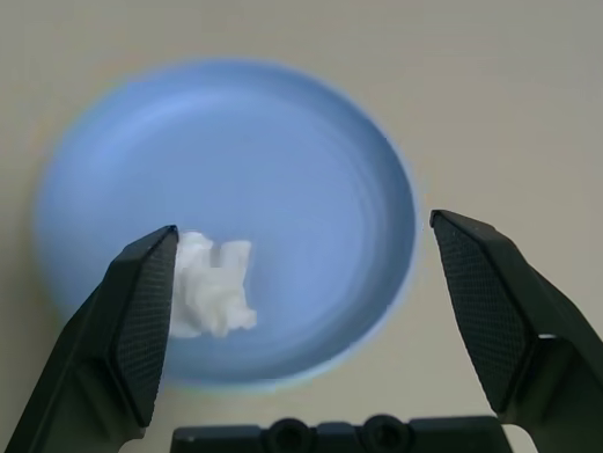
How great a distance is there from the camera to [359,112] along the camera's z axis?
271 millimetres

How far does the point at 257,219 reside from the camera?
0.800 feet

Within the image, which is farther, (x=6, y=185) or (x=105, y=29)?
(x=105, y=29)

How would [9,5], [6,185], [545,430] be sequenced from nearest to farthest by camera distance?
1. [545,430]
2. [6,185]
3. [9,5]

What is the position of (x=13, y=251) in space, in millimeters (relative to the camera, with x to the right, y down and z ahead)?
(-141, 13, 213)

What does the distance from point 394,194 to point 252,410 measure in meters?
0.135

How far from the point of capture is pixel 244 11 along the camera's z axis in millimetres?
336

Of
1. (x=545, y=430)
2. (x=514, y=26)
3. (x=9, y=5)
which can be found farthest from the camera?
(x=514, y=26)

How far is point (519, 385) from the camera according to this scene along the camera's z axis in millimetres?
85

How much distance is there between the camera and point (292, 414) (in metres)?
0.208

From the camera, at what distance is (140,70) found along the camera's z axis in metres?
0.287

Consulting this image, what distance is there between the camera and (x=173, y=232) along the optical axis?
0.126 metres

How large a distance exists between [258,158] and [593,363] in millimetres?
210

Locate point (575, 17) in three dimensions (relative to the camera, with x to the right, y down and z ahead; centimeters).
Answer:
(24.7, -18.8, 41.9)

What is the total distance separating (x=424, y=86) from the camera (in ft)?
1.094

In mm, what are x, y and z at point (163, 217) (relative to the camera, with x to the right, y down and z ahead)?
(-72, -5, 234)

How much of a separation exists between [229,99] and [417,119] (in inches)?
5.13

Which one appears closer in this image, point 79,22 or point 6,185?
point 6,185

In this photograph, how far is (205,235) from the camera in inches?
9.17

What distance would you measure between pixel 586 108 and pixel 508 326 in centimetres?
34.4

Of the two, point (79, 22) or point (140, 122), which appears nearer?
point (140, 122)

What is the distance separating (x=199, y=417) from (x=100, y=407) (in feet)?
0.398
